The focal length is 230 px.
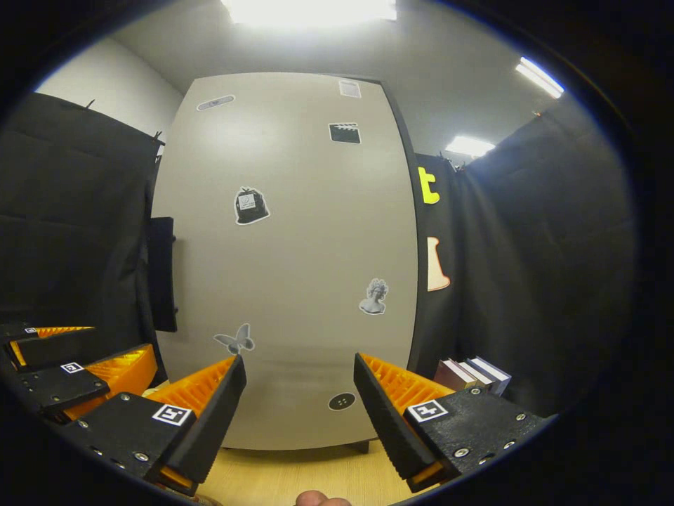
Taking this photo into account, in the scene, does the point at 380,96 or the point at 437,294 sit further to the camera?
the point at 437,294

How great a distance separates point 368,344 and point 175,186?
1.126ft

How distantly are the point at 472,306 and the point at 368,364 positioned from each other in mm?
1015

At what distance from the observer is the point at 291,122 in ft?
0.864

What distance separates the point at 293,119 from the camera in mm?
265

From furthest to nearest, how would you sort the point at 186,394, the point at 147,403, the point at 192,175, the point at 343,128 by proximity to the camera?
the point at 343,128, the point at 192,175, the point at 186,394, the point at 147,403

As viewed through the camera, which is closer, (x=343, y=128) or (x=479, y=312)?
(x=343, y=128)

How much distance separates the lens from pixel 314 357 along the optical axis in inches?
9.92

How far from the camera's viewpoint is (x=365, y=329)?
0.878ft

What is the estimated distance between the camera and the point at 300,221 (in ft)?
0.845

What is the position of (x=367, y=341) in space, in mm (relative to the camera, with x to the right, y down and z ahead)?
(43, 127, 267)

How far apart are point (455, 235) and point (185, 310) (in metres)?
1.197

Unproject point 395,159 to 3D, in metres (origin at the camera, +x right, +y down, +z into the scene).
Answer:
(0.090, -0.152, 0.293)

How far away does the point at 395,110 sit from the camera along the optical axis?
306 mm

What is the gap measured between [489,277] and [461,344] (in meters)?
0.368

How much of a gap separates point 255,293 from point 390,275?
0.166 metres

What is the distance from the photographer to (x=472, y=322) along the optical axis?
0.870 meters

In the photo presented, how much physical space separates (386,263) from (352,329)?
10.2 centimetres

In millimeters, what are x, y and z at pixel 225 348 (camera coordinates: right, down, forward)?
(-133, 134, 228)

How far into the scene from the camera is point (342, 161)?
274 mm

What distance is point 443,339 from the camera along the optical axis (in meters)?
0.885

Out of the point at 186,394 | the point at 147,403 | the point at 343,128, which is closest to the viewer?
the point at 147,403
